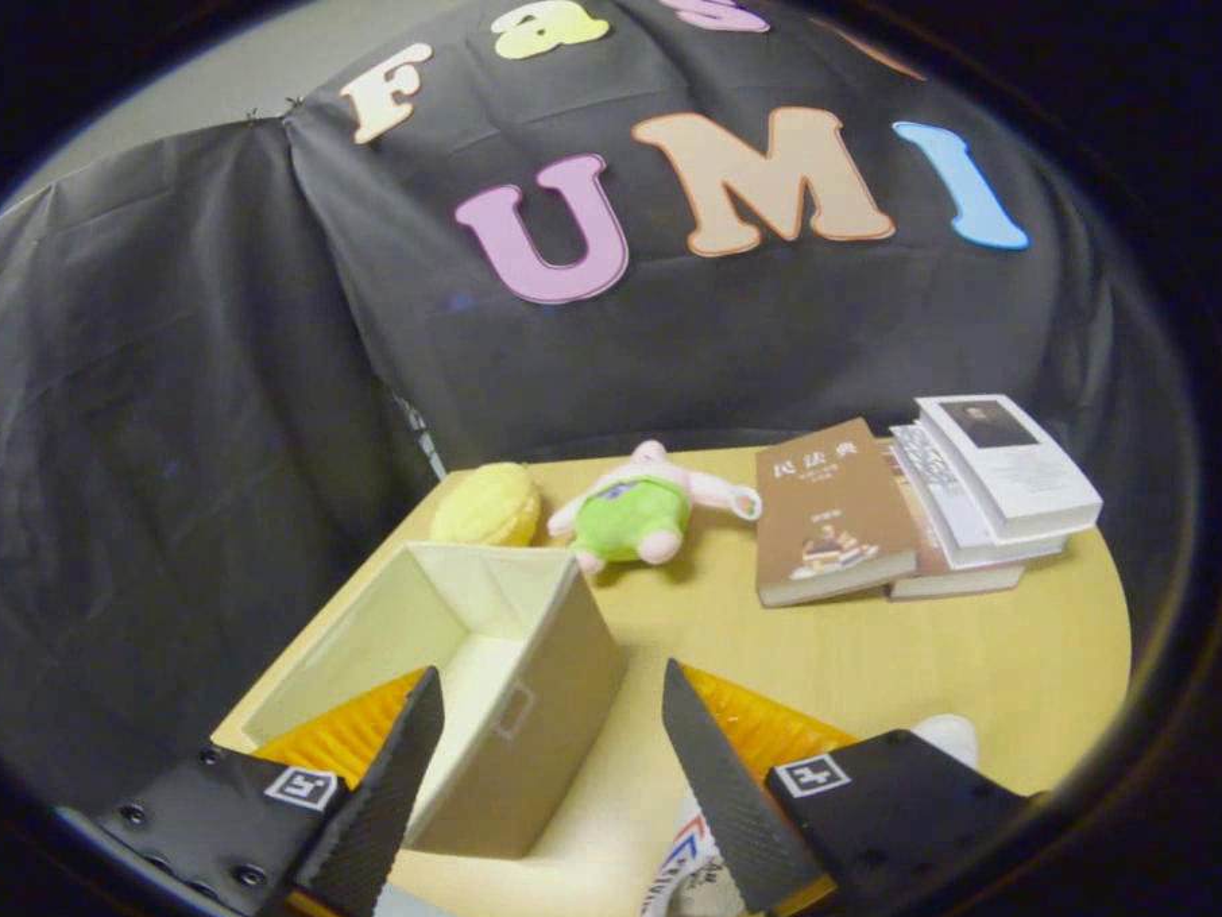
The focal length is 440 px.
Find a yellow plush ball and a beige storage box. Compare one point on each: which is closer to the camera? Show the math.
Yellow plush ball: at (486, 517), depth ≈ 58.9 cm
Beige storage box: at (480, 611), depth ≈ 43.5 cm
Compare the depths: 43.5 < 58.9
Answer: beige storage box
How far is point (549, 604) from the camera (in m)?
0.28
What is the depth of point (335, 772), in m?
0.07
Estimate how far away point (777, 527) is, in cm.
43.9
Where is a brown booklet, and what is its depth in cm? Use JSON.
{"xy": [834, 523], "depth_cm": 38.5}
